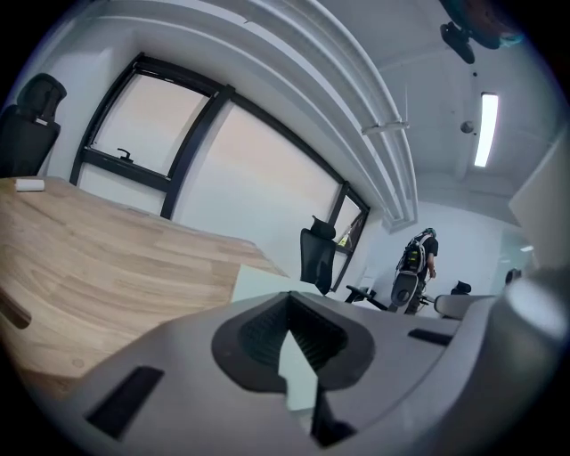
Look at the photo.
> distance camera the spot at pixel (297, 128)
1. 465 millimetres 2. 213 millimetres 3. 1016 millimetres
3
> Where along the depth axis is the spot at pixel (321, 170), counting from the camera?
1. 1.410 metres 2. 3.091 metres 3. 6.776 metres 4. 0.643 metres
1
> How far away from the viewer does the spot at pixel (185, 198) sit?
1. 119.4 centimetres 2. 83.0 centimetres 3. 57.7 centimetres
2
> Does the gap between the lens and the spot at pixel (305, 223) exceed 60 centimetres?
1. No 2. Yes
2
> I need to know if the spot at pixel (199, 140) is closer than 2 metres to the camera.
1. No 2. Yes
2
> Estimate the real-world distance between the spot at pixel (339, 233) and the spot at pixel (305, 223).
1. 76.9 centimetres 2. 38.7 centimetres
1
